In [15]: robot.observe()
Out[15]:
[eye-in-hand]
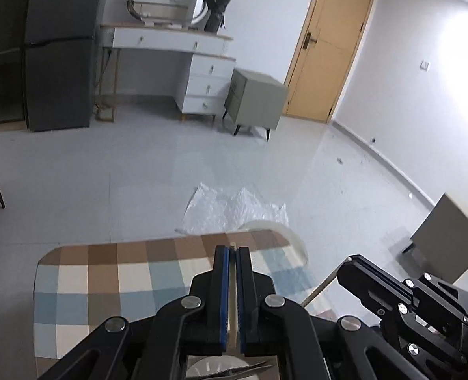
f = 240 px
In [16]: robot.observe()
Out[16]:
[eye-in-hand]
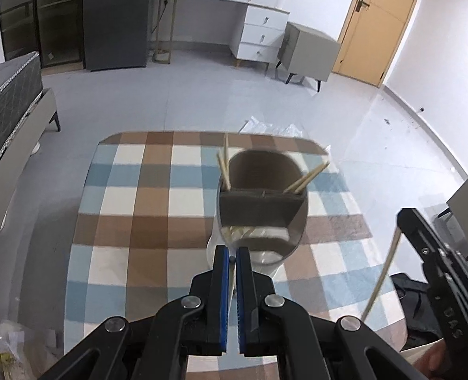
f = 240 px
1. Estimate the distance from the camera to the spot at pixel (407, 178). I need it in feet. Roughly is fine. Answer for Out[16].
approx. 4 ft
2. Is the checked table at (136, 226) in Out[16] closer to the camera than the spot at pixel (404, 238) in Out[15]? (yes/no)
yes
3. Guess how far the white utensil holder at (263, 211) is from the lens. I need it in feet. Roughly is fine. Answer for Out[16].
approx. 1 ft
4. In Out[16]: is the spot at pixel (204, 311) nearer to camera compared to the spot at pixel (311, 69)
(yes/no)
yes
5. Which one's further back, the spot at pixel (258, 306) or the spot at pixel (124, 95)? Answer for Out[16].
the spot at pixel (124, 95)
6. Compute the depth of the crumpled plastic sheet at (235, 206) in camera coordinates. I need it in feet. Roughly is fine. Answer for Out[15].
approx. 4 ft
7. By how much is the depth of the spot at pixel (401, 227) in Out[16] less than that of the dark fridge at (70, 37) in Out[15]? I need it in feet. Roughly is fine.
3 ft
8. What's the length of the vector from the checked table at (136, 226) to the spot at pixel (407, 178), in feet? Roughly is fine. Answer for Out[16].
approx. 5 ft
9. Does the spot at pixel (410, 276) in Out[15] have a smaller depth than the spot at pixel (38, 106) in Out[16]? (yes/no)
no
